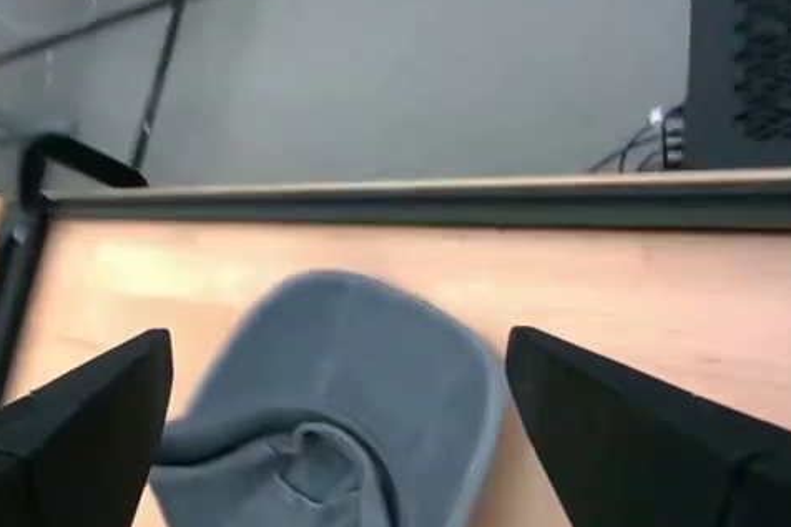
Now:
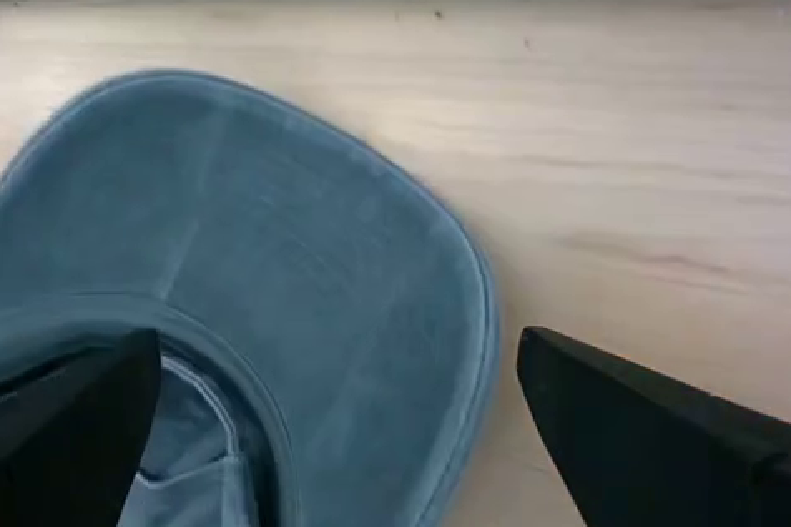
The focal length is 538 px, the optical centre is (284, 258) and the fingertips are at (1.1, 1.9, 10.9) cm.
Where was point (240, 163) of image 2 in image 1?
[362, 320]
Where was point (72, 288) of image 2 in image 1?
[268, 392]
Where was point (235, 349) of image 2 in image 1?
[365, 422]
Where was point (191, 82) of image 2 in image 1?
[334, 276]
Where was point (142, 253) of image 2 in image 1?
[306, 370]
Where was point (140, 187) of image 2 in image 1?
[308, 333]
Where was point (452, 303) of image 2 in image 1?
[479, 384]
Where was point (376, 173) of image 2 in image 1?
[436, 320]
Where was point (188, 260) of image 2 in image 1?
[335, 373]
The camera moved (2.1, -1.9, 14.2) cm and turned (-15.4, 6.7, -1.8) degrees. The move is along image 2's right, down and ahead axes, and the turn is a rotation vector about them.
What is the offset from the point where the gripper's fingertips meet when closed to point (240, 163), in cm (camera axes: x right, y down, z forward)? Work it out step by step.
In image 1: (362, 320)
Lens distortion: small
With the camera's turn undone = (362, 320) rotated by (15.4, -6.7, 1.8) degrees = (299, 176)
Shift in x = 299 − 240 = 59 px
Pixels from centre = 299 − 284 = 15 px
Depth = (focal length × move right − pixels from centre × move ahead) ÷ shift = (538 × 2.1 − 15 × 14.2) ÷ 59 = (1129.8 − 213) ÷ 59 = 916.8 ÷ 59 = 15.5 cm
Right of the camera = (x − centre x) × depth ÷ focal length = (240 − 284) × 15.5 ÷ 538 = -1.3 cm
Down from the camera = (y − centre y) × depth ÷ focal length = (163 − 258) × 15.5 ÷ 538 = -2.7 cm
From the fingertips = (right, down, depth) − fingertips = (-1.3, -2.7, 15.5) − (1.1, 1.9, 10.9) = (-2.4, -4.6, 4.6) cm
Between the fingers? no
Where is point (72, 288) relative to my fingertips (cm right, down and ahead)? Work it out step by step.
In image 1: (268, 392)
Lens distortion: small
With the camera's turn undone = (268, 392) rotated by (15.4, -6.7, 1.8) degrees = (204, 244)
Shift in x = 204 − 72 = 132 px
Pixels from centre = 204 − 284 = -80 px
Depth = (focal length × move right − pixels from centre × move ahead) ÷ shift = (538 × 2.1 − (-80) × 14.2) ÷ 132 = (1129.8 − (-1136)) ÷ 132 = 2265.8 ÷ 132 = 17.2 cm
Right of the camera = (x − centre x) × depth ÷ focal length = (72 − 284) × 17.2 ÷ 538 = -6.8 cm
Down from the camera = (y − centre y) × depth ÷ focal length = (288 − 258) × 17.2 ÷ 538 = 1.0 cm
From the fingertips = (right, down, depth) − fingertips = (-6.8, 1.0, 17.2) − (1.1, 1.9, 10.9) = (-7.9, -0.9, 6.3) cm
Between the fingers? no
